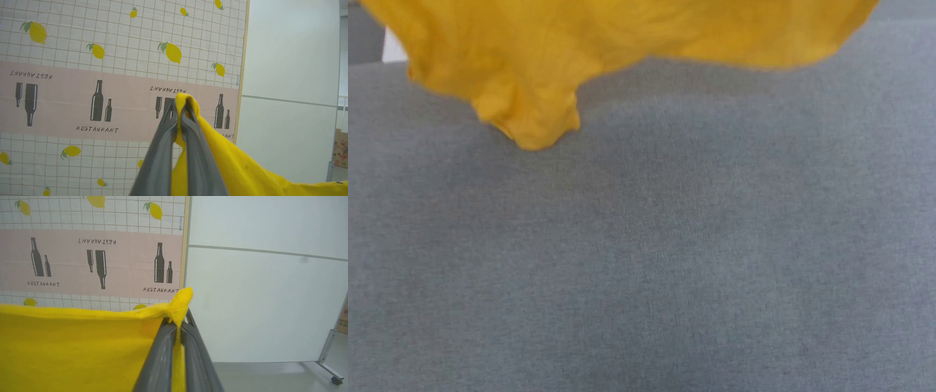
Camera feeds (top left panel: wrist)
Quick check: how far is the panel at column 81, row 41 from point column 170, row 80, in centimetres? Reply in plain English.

Roughly 43.5 centimetres.

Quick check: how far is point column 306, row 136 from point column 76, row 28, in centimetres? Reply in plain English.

Roughly 158.7 centimetres.

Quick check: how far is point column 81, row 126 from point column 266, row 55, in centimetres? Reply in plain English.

Roughly 106.3 centimetres.

